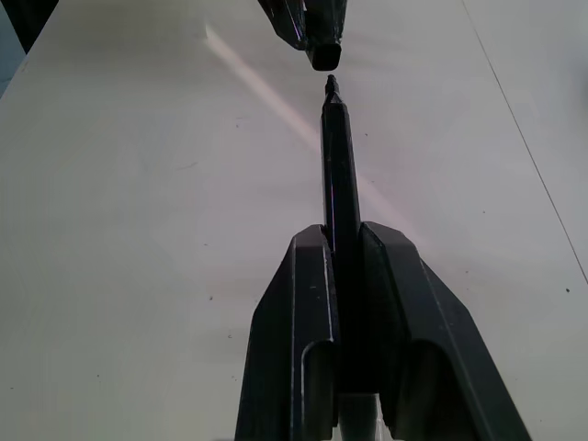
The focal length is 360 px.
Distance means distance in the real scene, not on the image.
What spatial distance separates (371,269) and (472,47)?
1.427 ft

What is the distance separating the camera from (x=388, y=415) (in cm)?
6.4

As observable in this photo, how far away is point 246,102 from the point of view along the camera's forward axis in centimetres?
26.9

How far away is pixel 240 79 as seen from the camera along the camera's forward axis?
0.280 meters

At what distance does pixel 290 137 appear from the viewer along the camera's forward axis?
0.261 metres

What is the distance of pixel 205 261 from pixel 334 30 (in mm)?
128

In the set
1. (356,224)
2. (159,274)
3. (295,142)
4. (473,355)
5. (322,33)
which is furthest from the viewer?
(295,142)

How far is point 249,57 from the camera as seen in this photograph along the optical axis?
0.296m

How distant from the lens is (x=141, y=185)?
0.691 feet

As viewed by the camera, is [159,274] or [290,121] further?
[290,121]

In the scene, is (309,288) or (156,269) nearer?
(309,288)

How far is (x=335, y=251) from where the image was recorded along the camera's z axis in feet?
0.279

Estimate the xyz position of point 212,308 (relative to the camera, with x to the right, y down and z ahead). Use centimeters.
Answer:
(-3.9, 4.4, 18.2)

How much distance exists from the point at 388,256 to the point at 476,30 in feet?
1.562

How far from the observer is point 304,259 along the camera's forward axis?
2.88 inches

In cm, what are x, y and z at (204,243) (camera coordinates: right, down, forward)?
(-4.7, 1.3, 20.0)

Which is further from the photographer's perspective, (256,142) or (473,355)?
(256,142)

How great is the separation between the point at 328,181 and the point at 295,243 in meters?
0.025

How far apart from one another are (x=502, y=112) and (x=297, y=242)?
1.180 feet

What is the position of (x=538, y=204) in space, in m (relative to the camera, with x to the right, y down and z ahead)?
(0.205, -0.013, 0.296)

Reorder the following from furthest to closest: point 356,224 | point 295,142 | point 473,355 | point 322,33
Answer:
point 295,142 > point 322,33 > point 356,224 > point 473,355

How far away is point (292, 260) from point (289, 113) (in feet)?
0.718

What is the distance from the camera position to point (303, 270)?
70mm
